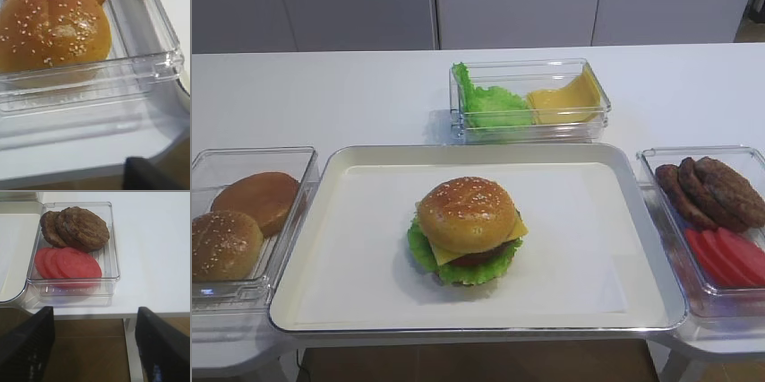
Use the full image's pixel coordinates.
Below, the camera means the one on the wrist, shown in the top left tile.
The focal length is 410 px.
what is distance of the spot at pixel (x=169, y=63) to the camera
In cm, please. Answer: About 28.7cm from the camera.
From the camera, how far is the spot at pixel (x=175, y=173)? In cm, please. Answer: 118.1cm.
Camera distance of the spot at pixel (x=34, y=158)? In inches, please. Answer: Maybe 11.3in.
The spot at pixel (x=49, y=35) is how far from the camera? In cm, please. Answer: Roughly 30.0cm.
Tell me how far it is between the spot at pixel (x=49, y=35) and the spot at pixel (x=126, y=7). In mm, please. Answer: That's roughly 103mm.
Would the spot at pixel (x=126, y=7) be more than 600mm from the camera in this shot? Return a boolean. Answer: False
